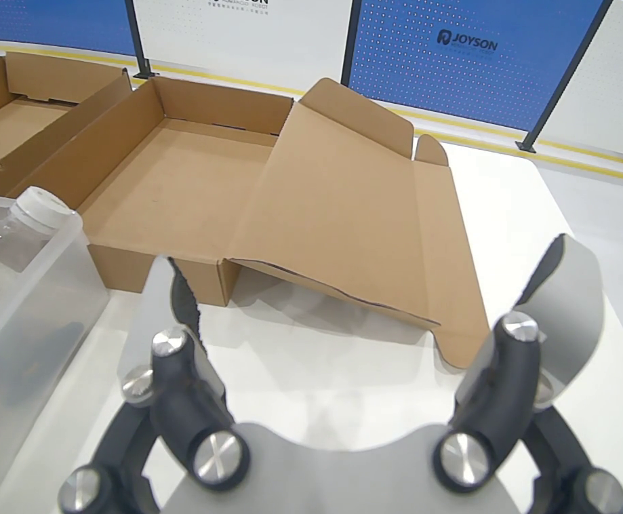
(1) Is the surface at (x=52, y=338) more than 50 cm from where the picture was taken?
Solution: no
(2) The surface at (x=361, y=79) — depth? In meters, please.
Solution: 2.237 m
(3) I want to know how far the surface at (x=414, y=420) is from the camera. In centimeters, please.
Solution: 26.4 cm
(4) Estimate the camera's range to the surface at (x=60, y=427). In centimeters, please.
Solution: 24.8 cm
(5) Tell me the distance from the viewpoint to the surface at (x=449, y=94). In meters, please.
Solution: 2.182 m
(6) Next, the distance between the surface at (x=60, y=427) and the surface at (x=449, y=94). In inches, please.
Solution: 102.6 in
